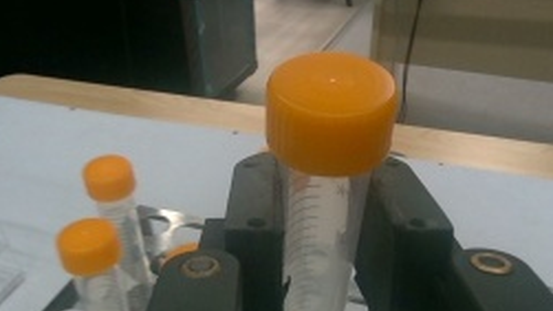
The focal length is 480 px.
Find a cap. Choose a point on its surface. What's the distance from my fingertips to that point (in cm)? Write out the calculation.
Where the fingertips would meet: pixel (321, 226), depth ≈ 11.2 cm
Cap: pixel (87, 239), depth ≈ 16.6 cm
Ahead = object depth − fingertip depth = 16.6 − 11.2 = 5.4 cm
Right of the fingertips ≈ -7.7 cm
Down from the fingertips ≈ 0.8 cm
Total distance = √(ahead² + right² + down²) = √(5.4² + (-7.7)² + 0.8²) = 9.4 cm
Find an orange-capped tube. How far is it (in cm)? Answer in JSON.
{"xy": [331, 104], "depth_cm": 6.7}
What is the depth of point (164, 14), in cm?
148.1
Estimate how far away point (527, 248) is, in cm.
34.1
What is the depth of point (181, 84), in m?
1.616
